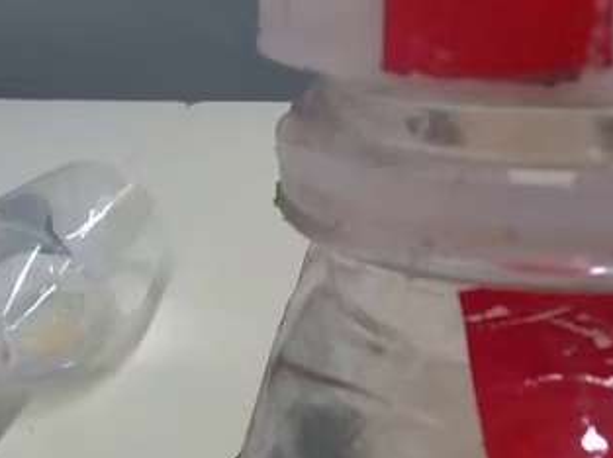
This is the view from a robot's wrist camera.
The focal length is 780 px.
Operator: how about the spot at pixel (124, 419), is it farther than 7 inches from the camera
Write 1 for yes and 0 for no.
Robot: 1
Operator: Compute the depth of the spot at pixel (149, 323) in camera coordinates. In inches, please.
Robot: About 13.5 inches
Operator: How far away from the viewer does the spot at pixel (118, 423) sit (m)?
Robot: About 0.286 metres
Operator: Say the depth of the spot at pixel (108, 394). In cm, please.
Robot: About 30.2 centimetres
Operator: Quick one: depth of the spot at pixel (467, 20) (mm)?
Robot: About 62 millimetres
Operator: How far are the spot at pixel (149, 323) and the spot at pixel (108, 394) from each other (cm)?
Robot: About 4.7 centimetres
